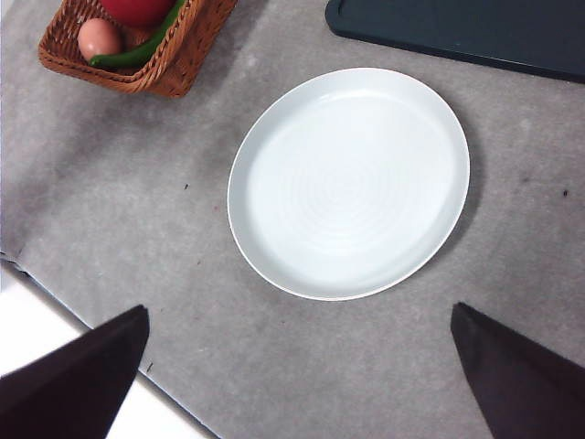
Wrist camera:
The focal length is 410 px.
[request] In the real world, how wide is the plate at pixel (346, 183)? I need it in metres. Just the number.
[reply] 0.186
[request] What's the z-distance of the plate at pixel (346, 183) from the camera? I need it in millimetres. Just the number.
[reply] 321
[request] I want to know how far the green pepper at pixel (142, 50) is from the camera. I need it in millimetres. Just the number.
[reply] 408
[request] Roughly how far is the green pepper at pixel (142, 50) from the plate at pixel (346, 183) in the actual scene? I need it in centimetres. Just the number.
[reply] 25.2
